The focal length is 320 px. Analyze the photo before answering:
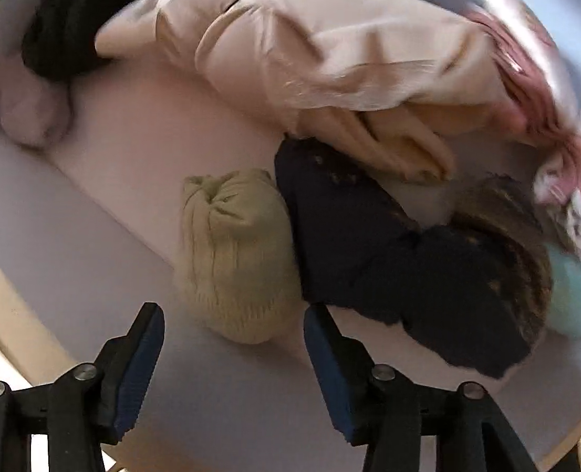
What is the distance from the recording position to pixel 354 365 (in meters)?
0.084

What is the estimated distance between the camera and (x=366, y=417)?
6.7cm

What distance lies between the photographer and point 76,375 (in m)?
0.063

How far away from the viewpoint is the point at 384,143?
134 mm

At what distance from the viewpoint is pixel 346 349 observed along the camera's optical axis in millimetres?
91

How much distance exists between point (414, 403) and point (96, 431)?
7.6 cm

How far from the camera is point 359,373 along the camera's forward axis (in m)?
0.081

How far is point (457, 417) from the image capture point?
0.211 ft

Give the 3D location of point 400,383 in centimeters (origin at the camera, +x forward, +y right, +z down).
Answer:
(7.6, 3.1, 3.9)

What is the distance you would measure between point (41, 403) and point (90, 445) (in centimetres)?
2.6

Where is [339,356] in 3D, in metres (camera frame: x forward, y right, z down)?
(0.087, 0.015, 0.035)

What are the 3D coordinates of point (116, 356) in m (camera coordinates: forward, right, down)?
(0.075, -0.047, 0.035)

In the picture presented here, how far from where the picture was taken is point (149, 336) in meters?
0.092

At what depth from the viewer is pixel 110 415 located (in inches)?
2.25
